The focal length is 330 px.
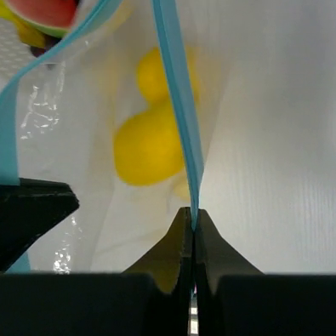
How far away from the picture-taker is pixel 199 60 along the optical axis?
1.132ft

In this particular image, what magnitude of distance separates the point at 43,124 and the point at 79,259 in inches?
7.34

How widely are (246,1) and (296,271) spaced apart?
28.5 cm

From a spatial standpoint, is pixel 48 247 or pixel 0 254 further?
pixel 48 247

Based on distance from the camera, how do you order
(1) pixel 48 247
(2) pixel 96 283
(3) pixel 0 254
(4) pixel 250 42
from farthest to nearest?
(1) pixel 48 247 > (4) pixel 250 42 > (3) pixel 0 254 > (2) pixel 96 283

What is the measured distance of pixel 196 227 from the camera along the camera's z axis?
0.387 ft

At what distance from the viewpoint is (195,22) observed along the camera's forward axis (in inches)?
13.34

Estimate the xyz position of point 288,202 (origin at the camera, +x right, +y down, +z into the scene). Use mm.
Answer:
(128, 37, 342)

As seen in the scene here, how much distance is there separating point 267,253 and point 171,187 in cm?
13.2

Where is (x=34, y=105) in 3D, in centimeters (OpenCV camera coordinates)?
(-15.7, -7.4, 40.8)

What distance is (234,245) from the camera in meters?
0.377

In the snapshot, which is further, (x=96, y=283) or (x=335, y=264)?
(x=335, y=264)

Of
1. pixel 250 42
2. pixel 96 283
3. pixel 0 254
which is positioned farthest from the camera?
pixel 250 42

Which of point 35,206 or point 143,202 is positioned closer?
point 35,206

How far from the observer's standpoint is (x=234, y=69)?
1.095 ft

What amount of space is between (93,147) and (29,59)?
118 mm

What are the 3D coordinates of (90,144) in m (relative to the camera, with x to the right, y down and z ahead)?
(-0.093, -0.029, 0.416)

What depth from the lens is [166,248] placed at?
0.097 meters

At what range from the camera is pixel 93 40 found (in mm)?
369

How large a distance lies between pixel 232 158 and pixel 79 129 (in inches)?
7.41

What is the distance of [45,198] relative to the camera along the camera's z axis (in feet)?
0.578

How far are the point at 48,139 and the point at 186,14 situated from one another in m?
0.220

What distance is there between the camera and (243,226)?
36.8cm
